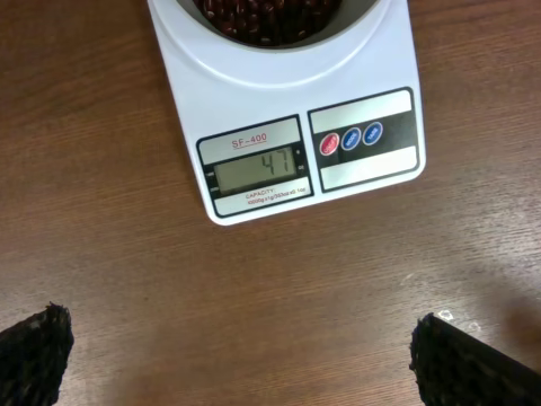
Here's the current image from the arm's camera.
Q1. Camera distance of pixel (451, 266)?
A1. approx. 28.7 centimeters

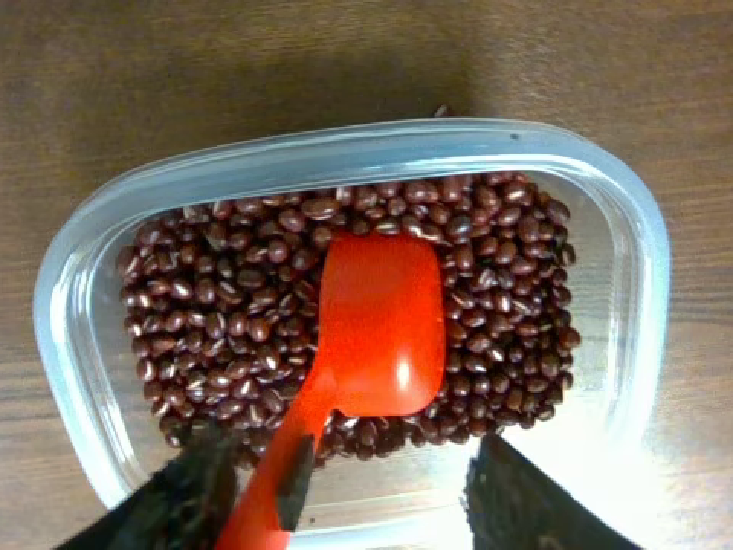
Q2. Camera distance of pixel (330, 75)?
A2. approx. 17.4 centimeters

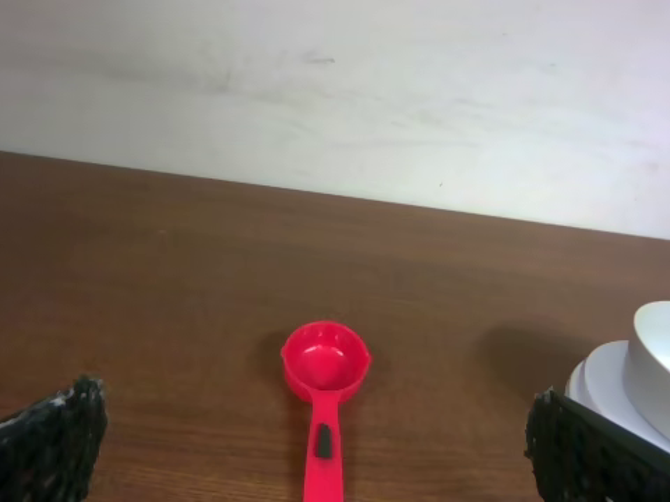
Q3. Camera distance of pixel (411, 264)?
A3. approx. 49.2 centimeters

